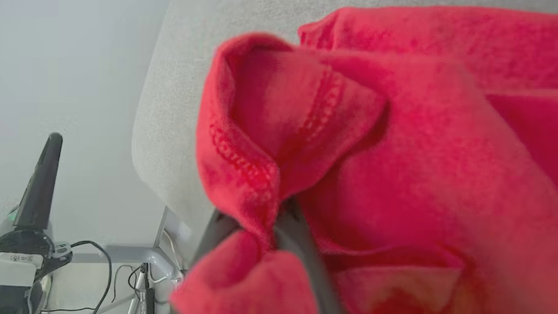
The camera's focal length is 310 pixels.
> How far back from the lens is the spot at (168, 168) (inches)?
14.9
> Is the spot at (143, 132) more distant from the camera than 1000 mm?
No
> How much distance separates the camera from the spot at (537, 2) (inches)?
5.2
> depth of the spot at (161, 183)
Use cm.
38.9
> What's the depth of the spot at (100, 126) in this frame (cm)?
72.9
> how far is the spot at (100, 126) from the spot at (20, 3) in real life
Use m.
0.307
